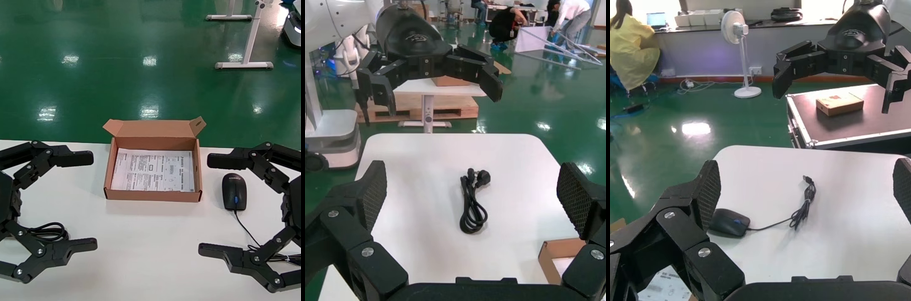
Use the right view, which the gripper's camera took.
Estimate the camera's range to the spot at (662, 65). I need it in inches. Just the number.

157.8

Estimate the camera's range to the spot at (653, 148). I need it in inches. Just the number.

101.6

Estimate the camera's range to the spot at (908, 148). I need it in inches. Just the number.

54.7

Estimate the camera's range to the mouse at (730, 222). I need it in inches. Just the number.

23.4

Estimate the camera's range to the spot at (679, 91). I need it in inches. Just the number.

148.9

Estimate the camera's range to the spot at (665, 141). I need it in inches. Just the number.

105.9

